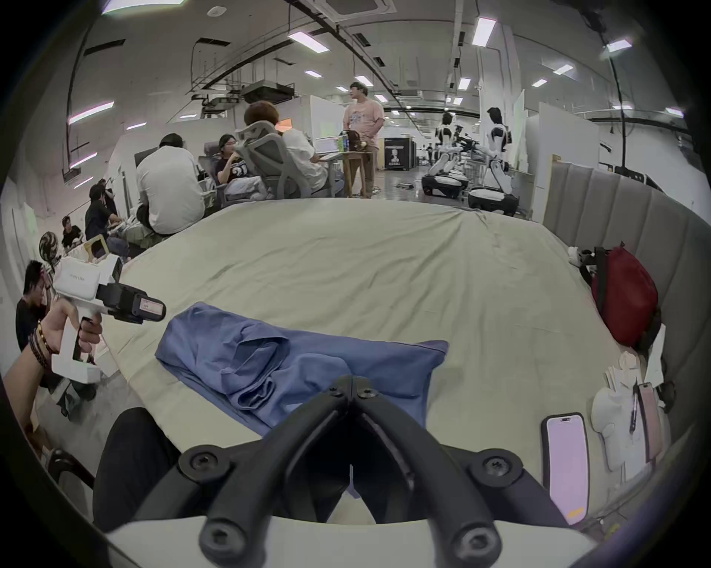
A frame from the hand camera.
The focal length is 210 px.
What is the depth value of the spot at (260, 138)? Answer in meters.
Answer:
0.992 metres or so.
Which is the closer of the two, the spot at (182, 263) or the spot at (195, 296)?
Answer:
Should be the spot at (195, 296).
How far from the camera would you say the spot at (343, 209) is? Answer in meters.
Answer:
Somewhere near 0.883 metres.
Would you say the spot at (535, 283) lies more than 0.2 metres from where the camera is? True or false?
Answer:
true
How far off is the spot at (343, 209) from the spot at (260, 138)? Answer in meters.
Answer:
Around 0.775 metres, point to point.
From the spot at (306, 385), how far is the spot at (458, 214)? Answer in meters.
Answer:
Approximately 0.893 metres.
